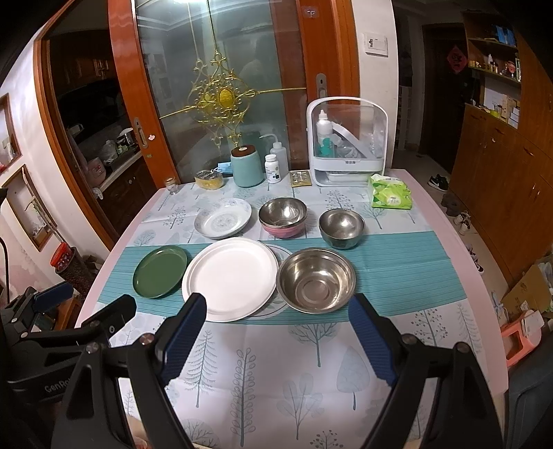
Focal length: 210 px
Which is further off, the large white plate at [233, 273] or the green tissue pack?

The green tissue pack

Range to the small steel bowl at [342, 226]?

0.499 m

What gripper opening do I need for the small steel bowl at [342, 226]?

0.105 m

